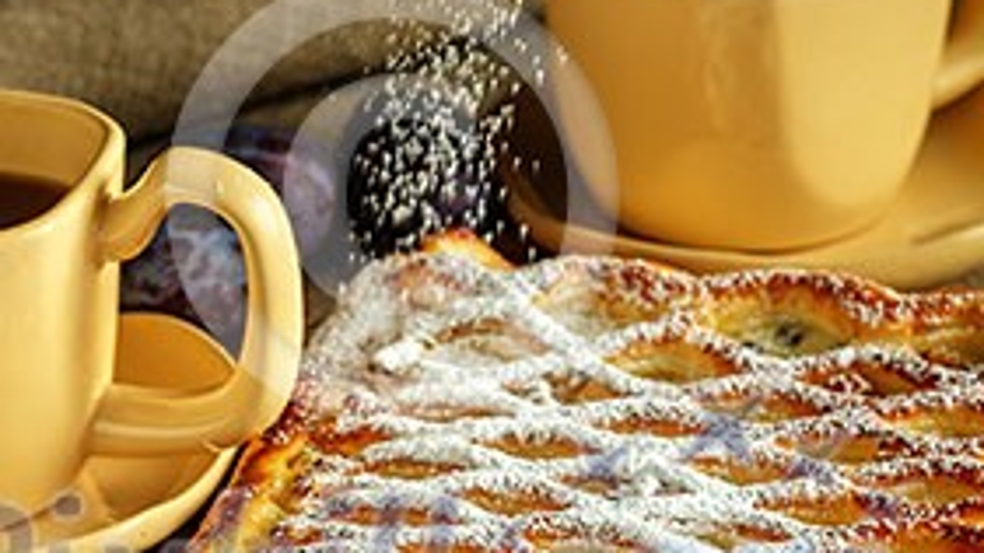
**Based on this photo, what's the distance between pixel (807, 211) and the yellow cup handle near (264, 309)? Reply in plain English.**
About 168 millimeters, straight-line.

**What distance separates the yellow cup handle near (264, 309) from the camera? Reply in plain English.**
The depth is 891 millimeters.

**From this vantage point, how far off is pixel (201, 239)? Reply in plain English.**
Close to 958 millimeters.

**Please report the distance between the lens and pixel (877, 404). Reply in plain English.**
Roughly 899 millimeters from the viewpoint.

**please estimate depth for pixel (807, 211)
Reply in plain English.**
Looks like 1008 millimeters.

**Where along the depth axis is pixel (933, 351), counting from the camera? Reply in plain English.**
Maybe 925 millimeters.

